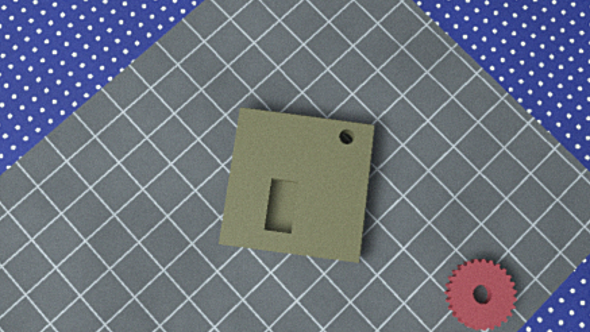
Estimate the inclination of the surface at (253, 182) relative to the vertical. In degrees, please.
90
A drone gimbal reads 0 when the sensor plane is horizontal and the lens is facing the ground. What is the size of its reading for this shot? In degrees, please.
8
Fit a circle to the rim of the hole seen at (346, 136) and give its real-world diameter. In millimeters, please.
10
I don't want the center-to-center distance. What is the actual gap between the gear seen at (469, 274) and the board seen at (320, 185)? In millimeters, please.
57
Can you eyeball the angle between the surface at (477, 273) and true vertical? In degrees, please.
90
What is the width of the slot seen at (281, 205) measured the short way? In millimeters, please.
17
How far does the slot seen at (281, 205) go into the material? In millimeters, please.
8
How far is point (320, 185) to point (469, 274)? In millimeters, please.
108
